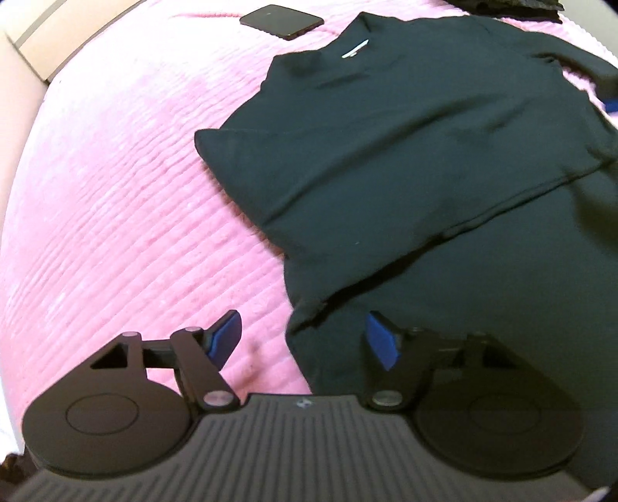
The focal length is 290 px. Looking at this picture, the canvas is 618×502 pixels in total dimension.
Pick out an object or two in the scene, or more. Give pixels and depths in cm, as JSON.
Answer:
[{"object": "pink bedspread", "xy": [128, 216], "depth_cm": 26.2}, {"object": "dark long-sleeved shirt", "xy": [417, 162], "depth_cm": 20.4}, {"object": "black phone", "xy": [281, 21], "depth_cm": 36.0}]

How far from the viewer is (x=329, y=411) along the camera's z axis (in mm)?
58

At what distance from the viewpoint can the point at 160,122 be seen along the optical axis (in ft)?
1.030

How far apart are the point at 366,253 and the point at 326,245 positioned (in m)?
0.028

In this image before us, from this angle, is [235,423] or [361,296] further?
[361,296]

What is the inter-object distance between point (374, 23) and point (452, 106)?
19.4 centimetres

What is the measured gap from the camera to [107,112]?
1.162 ft

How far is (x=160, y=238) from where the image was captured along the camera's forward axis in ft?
0.792

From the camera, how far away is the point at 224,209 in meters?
0.243

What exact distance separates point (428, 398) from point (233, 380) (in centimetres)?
16.4

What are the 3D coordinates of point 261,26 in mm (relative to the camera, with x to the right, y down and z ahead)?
(-72, -367, 365)

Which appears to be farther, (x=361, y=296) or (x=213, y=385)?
(x=361, y=296)

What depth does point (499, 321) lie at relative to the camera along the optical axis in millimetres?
159

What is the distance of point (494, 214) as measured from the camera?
18.0 cm

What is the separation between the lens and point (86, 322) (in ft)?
0.780

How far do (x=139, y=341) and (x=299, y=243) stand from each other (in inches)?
5.34

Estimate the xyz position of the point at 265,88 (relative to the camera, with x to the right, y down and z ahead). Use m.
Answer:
(-0.045, -0.179, 0.283)

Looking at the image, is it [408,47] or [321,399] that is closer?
[321,399]
